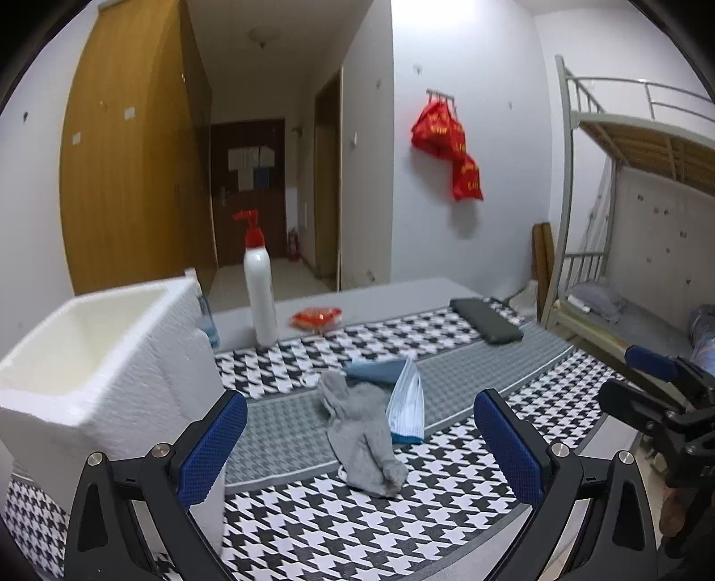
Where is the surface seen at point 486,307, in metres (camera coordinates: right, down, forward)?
(0.254, -0.007, 0.508)

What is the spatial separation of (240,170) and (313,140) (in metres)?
1.281

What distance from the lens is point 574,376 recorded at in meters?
0.312

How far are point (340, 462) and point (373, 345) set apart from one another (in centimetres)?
20.7

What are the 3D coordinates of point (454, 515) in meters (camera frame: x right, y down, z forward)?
(0.077, 0.166, 0.168)

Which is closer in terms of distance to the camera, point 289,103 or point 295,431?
point 295,431

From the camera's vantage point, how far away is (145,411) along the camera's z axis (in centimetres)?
10.0

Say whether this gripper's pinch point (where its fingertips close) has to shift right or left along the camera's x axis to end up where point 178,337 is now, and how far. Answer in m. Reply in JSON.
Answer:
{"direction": "left", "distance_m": 0.124}

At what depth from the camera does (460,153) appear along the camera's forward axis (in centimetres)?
124.7

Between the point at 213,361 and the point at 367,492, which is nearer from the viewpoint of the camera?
the point at 367,492

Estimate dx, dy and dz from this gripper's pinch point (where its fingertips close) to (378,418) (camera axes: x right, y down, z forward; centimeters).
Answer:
(1.8, 6.8, 11.9)

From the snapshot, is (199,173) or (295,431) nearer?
(295,431)

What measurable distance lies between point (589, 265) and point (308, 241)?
9.550 feet

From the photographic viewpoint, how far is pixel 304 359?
1.234ft

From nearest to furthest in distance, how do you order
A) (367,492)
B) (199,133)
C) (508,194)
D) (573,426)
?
(367,492), (573,426), (508,194), (199,133)

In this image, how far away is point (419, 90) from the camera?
112.0cm

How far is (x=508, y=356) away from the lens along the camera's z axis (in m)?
0.372

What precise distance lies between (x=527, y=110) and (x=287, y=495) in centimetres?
250.1

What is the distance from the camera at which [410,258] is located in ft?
4.985

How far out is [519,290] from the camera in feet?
6.716

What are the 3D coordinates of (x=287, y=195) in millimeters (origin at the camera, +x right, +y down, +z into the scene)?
(-1002, -1600, 3504)

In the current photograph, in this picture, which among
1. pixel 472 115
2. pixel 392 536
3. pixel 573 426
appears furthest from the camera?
pixel 472 115

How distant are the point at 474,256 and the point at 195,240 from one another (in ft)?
7.794

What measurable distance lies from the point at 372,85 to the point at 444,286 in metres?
1.450

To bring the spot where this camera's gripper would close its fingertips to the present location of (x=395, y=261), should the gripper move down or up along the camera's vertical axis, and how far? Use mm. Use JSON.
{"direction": "up", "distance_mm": 306}

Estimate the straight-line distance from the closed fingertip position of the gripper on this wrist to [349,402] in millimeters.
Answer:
162

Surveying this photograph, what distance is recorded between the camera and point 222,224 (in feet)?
10.829
